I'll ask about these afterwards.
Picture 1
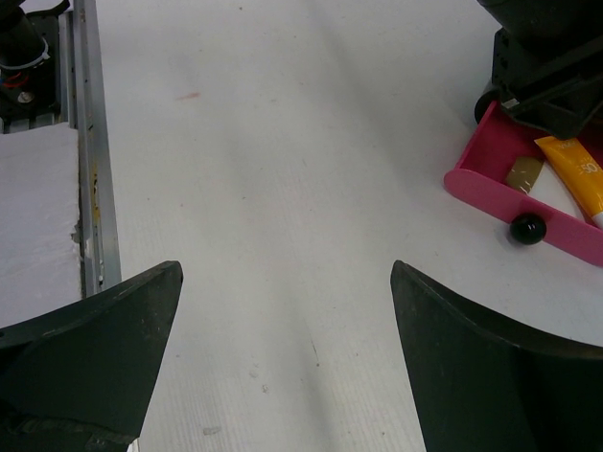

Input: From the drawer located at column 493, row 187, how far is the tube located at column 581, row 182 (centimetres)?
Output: 7.8 centimeters
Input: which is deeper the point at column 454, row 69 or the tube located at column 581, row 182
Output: the point at column 454, row 69
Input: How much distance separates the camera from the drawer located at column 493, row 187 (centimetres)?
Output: 35.1 centimeters
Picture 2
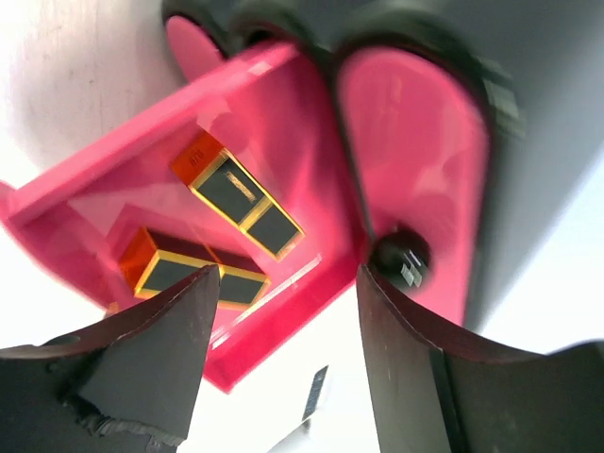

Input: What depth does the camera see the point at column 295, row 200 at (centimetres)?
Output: 21.6 centimeters
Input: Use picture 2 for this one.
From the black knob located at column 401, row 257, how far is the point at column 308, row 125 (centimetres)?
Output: 7.7 centimeters
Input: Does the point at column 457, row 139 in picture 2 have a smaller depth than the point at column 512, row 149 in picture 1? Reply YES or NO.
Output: YES
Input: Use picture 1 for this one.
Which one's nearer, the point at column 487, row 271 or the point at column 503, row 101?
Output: the point at column 503, row 101
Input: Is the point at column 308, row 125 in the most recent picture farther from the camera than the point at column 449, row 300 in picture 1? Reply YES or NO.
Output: YES
